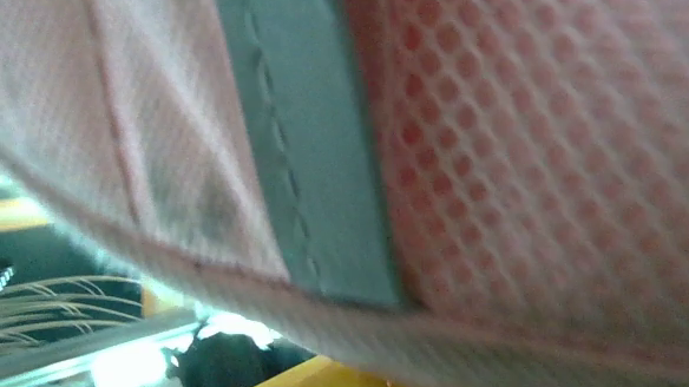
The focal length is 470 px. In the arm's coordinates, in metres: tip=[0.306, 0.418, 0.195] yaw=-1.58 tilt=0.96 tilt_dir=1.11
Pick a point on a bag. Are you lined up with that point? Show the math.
Bag: at (531, 125)
Where the gripper would land if lowered vertically: (393, 357)
Offset right in the image ≈ 0.035 m
Offset up in the image ≈ 0.045 m
Image right, in the arm's axes = (cos(yaw), sin(yaw)) = (cos(-1.58), sin(-1.58)) = (-0.009, -1.000)
Image up, in the arm's axes = (-sin(yaw), cos(yaw)) = (1.000, -0.009)
Move = offset right × image right + offset up × image up = 0.035 × (-0.009, -1.000) + 0.045 × (1.000, -0.009) = (0.045, -0.035) m
Target = tip + move = (0.306, 0.418) + (0.045, -0.035) = (0.351, 0.383) m
Distance to move = √(0.045² + (-0.035)²) = 0.057 m
Lined up (within 0.02 m)? 0.057 ≥ 0.02, so no
